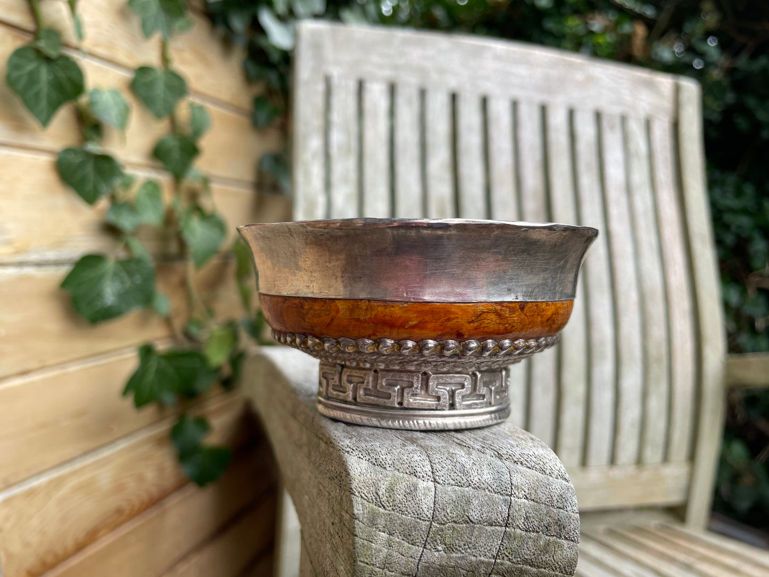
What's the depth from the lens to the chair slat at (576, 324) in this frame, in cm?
92.3

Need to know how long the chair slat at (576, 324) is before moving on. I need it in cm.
39.4

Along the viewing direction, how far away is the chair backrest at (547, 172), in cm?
95.2

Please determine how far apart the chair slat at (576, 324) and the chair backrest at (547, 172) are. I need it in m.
0.176

